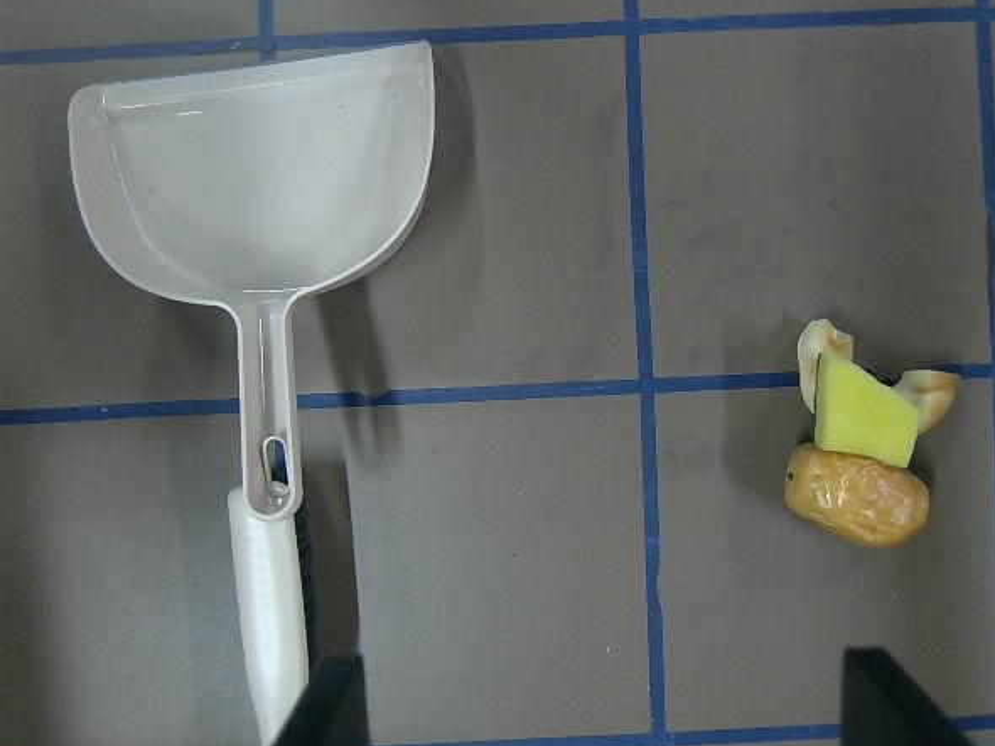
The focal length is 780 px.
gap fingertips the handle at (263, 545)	35 centimetres
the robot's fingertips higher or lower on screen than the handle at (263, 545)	lower
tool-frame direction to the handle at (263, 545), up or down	down
